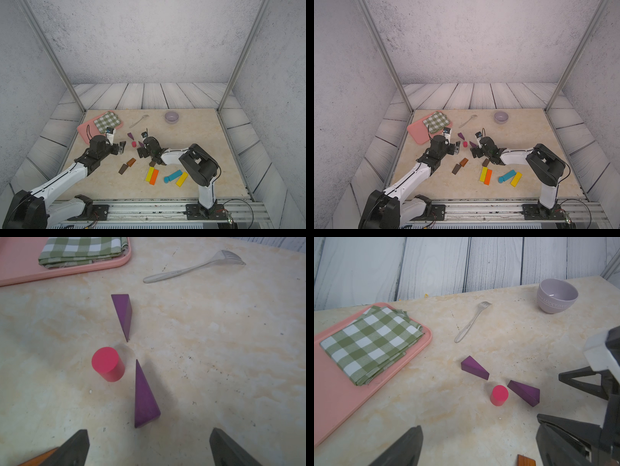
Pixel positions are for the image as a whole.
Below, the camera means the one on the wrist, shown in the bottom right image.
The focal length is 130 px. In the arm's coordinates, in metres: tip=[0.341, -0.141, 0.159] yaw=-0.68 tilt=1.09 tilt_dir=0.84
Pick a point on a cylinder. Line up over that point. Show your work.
Cylinder: pixel (499, 395)
Going straight down, the gripper lands at: (468, 445)
Offset right in the picture ≈ 0.051 m
Offset up in the picture ≈ 0.069 m
Picture right, in the arm's axes = (cos(yaw), sin(yaw)) = (cos(-0.68), sin(-0.68)) = (0.778, -0.629)
Picture up, in the arm's axes = (-sin(yaw), cos(yaw)) = (0.629, 0.778)
Move = offset right × picture right + offset up × picture up = 0.051 × (0.778, -0.629) + 0.069 × (0.629, 0.778) = (0.083, 0.022) m
Target = tip + move = (0.341, -0.141) + (0.083, 0.022) = (0.424, -0.119) m
Distance to move = √(0.083² + 0.022²) = 0.086 m
Lined up before moving (within 0.02 m)? 0.086 ≥ 0.02, so no
